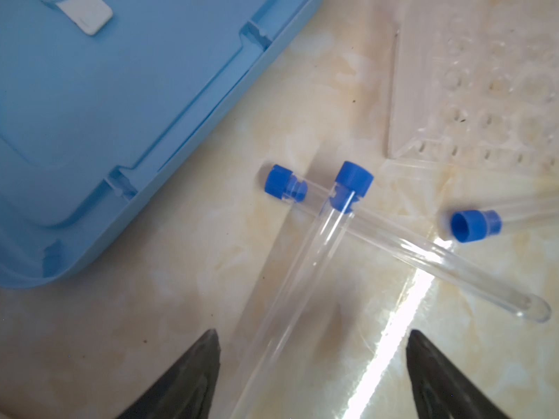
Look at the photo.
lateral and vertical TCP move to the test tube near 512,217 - 12 cm to the right; 2 cm up.
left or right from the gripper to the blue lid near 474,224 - Right.
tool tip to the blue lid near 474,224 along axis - 4 cm.
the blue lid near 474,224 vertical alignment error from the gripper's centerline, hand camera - 3 cm up.
